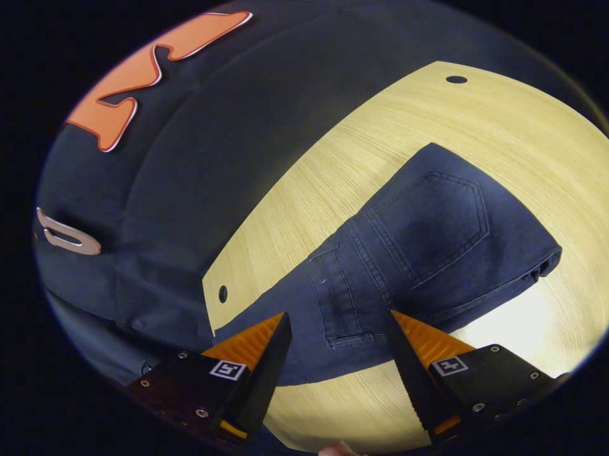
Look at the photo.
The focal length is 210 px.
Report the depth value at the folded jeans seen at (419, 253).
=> 19.4cm or so.
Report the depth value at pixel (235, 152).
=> 37.5cm or so.
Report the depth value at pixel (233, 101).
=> 27.9cm or so.
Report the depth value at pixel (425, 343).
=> 8.2cm or so.
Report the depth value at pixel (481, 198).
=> 15.4cm or so.
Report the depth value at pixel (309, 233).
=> 35.8cm or so.
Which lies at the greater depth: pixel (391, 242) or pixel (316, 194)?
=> Pixel (316, 194).
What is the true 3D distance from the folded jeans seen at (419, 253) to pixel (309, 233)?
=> ~20.1cm
